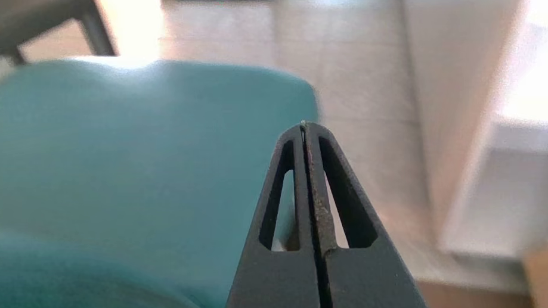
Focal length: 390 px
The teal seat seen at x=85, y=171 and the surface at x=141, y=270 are 12.3 centimeters apart.
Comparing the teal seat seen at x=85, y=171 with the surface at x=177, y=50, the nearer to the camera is the teal seat seen at x=85, y=171.
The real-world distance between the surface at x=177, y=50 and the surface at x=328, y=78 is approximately 79.6 centimeters.
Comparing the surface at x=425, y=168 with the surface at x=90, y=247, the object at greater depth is the surface at x=425, y=168.
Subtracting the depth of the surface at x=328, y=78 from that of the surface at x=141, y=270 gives -132.1 centimeters.
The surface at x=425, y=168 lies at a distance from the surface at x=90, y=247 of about 104.5 centimeters.
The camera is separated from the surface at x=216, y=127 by 37.5 centimeters.
